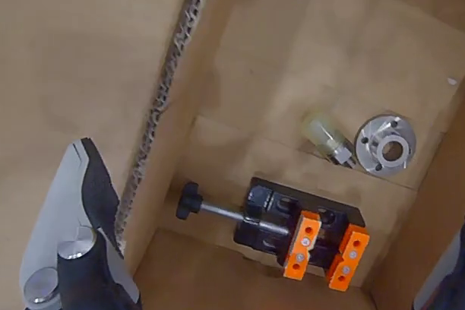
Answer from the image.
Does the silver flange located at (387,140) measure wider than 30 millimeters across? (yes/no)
yes

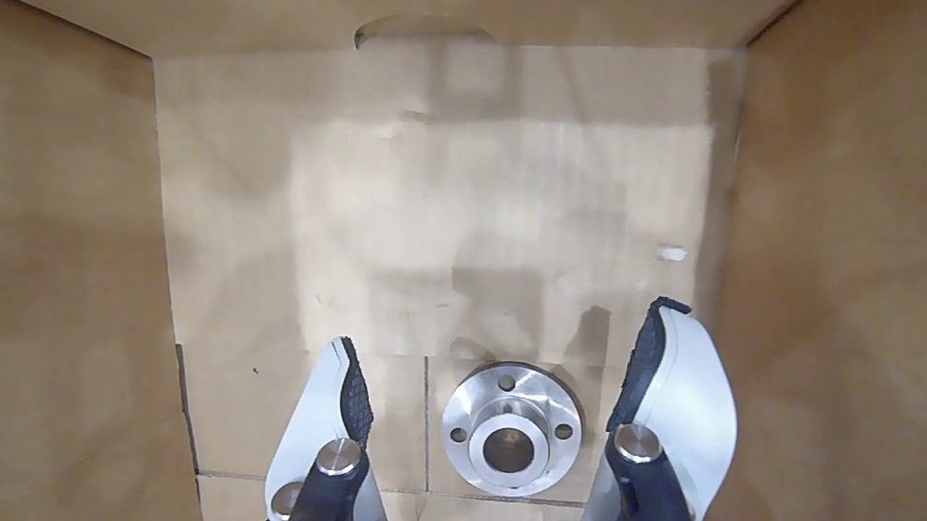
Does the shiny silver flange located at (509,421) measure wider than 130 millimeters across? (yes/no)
no

